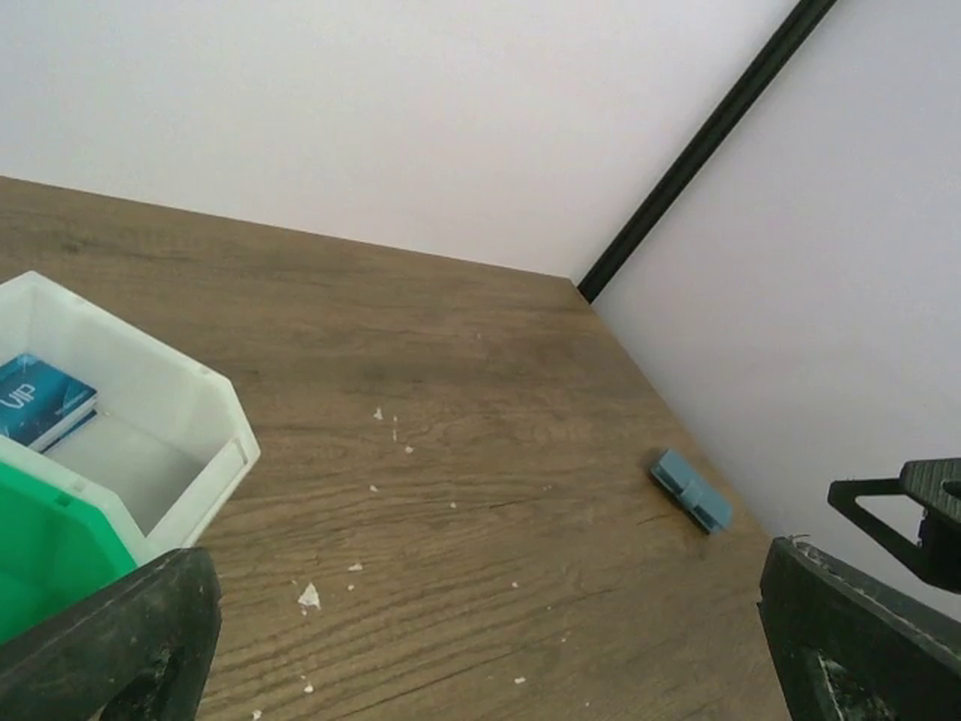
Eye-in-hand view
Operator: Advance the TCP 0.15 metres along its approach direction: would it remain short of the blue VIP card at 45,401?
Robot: yes
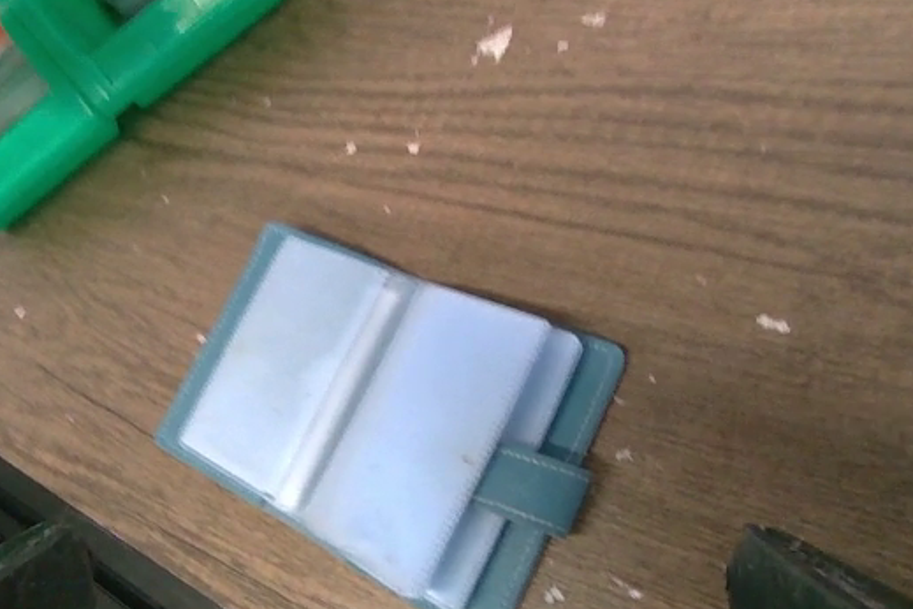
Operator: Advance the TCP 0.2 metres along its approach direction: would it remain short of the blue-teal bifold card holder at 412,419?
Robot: no
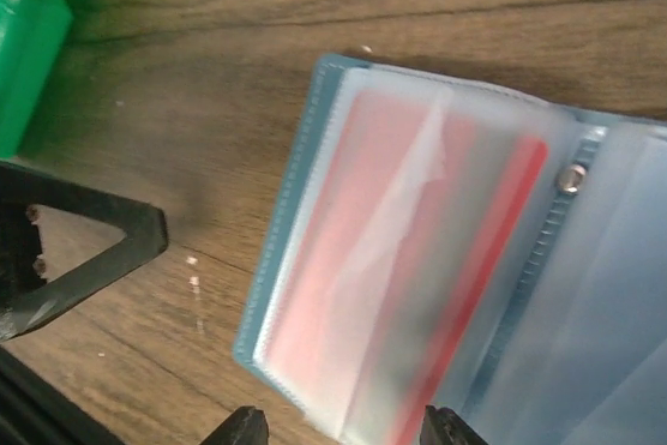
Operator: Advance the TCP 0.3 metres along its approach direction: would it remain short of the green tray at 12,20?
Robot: no
